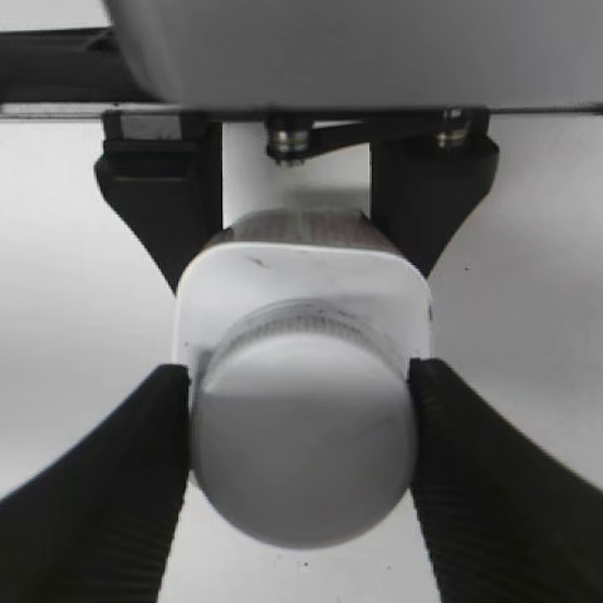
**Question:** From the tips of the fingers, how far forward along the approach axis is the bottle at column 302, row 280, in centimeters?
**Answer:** About 1.7 cm along the axis.

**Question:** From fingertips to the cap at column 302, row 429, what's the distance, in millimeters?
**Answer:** 18 mm, roughly.

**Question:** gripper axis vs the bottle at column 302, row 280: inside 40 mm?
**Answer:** yes

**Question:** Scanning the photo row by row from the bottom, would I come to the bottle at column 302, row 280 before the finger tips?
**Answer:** No.

